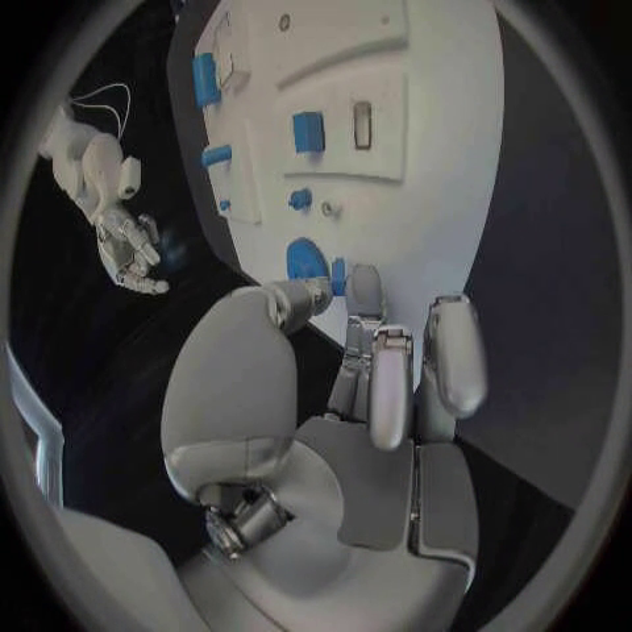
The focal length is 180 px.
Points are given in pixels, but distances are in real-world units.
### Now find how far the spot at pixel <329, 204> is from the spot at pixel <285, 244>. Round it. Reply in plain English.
The 3D distance between the spot at pixel <285, 244> and the spot at pixel <329, 204> comes to 10 centimeters.

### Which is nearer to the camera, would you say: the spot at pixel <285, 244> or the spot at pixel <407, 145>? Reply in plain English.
Depth-wise, of the spot at pixel <285, 244> and the spot at pixel <407, 145>, the nearer is the spot at pixel <407, 145>.

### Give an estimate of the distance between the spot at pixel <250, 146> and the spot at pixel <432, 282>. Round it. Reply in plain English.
The spot at pixel <250, 146> and the spot at pixel <432, 282> are 21 centimeters apart.

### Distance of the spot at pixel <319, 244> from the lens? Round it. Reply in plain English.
The depth at the spot at pixel <319, 244> is 17 centimeters.

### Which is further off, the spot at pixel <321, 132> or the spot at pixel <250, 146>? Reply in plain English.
Of the spot at pixel <321, 132> and the spot at pixel <250, 146>, the more distant from the viewpoint is the spot at pixel <250, 146>.

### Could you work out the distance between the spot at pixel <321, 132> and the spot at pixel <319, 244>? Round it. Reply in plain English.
The segment joining the spot at pixel <321, 132> and the spot at pixel <319, 244> has a length of 8 centimeters.

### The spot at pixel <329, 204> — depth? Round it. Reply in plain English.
In this image, the depth of the spot at pixel <329, 204> is roughly 12 centimeters.

